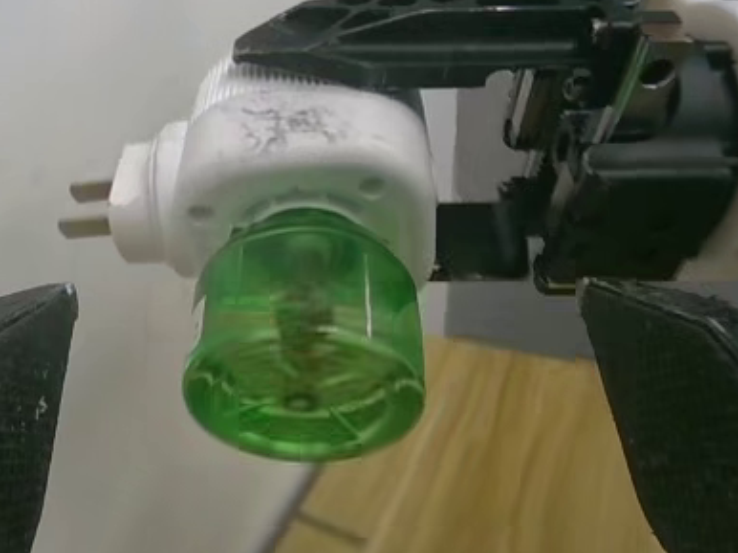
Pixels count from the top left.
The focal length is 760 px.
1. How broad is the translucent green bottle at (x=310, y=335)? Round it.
roughly 3 cm
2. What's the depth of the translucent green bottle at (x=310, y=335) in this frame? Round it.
roughly 11 cm
